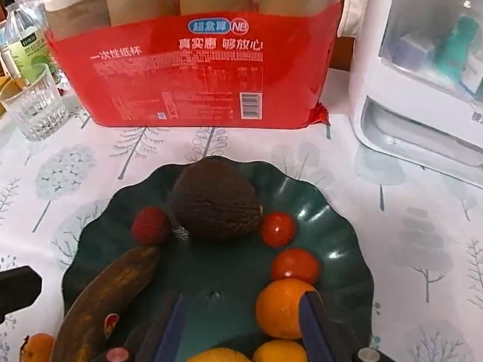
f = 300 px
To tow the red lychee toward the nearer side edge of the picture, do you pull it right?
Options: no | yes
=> no
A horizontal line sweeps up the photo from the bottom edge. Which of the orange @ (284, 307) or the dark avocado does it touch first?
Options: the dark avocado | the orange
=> the orange
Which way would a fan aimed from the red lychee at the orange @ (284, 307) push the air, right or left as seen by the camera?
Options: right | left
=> right
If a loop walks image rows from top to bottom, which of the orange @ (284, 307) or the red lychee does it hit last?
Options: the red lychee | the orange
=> the orange
